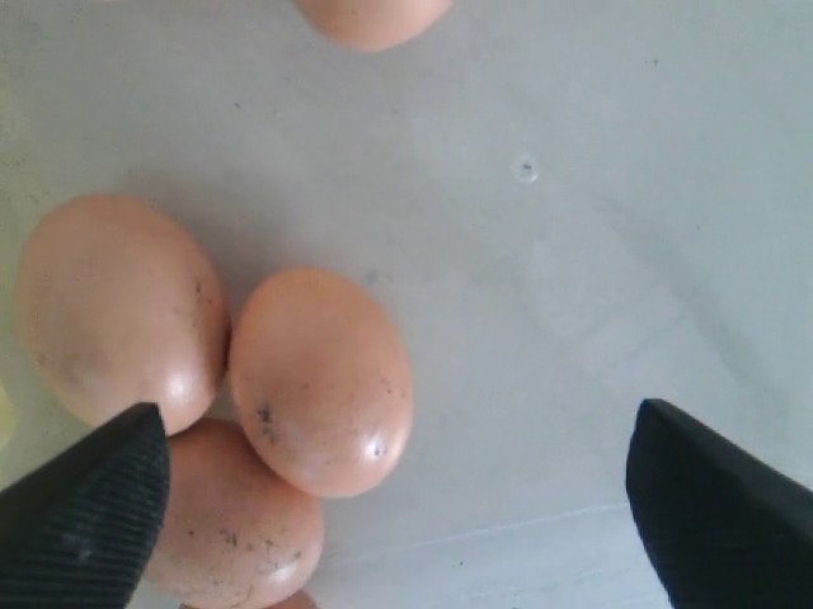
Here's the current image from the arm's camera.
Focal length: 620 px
Question: I'd like to know the width of the speckled egg at pixel (320,382). A rough figure will do. Write numbers in words.
Answer: forty-two millimetres

